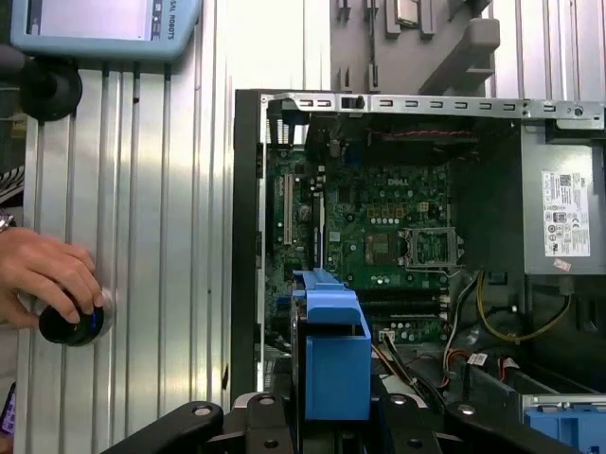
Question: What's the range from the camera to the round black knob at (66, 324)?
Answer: It's 418mm away.

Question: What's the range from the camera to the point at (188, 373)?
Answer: It's 471mm away.

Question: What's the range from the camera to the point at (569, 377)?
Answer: It's 401mm away.

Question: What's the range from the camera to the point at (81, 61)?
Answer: It's 488mm away.

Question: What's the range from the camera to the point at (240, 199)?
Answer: It's 308mm away.

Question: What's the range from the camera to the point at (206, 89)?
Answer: It's 494mm away.

